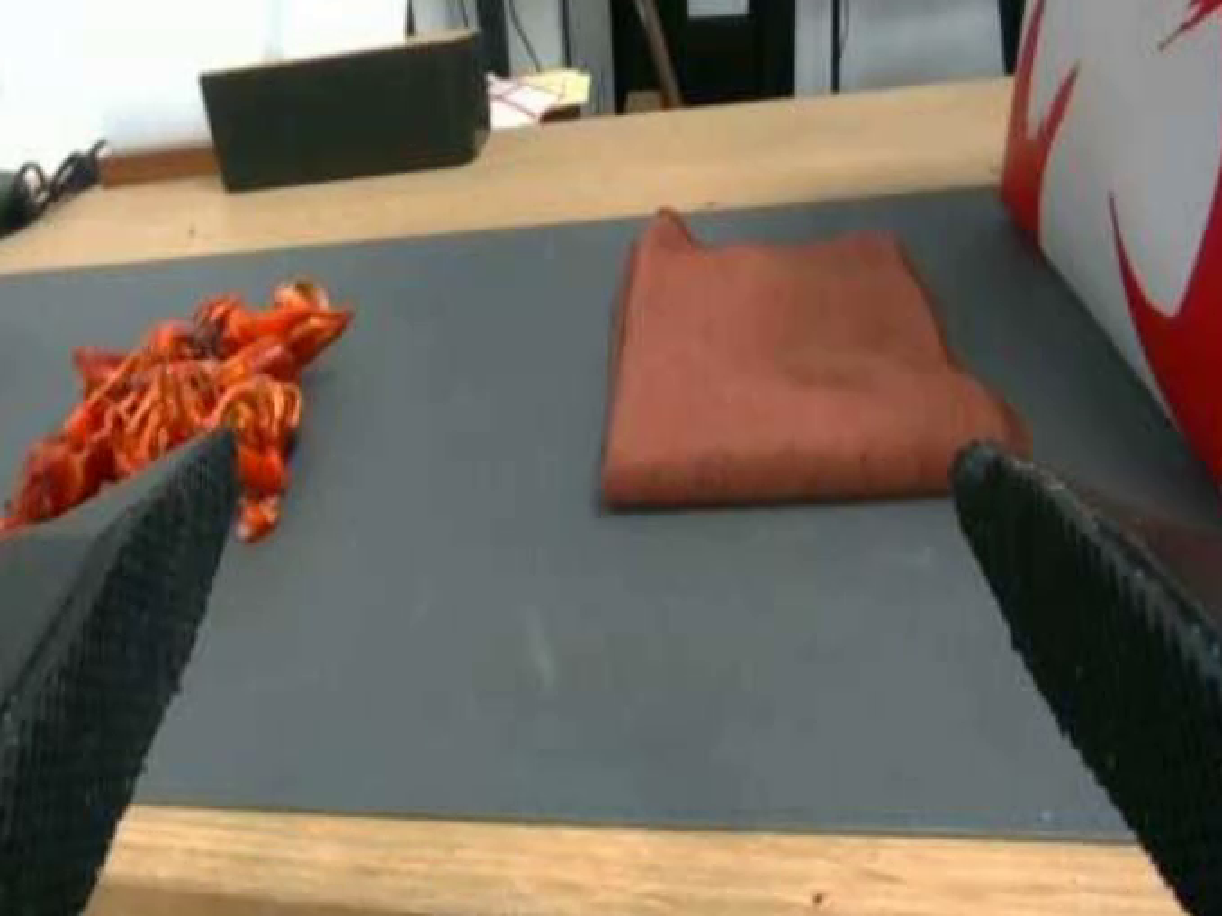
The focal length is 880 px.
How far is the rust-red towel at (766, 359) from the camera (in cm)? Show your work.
Real size ≈ 14.0 cm
Opposite edges: (612, 359), (954, 359)
Size in the image = 954 − 612 = 342 px
Depth = focal length × real size / size in the image = 880 × 14.0 / 342 = 36.0 cm
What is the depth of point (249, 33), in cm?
85.4
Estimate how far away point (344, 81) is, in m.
0.74
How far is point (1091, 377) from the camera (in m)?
0.36
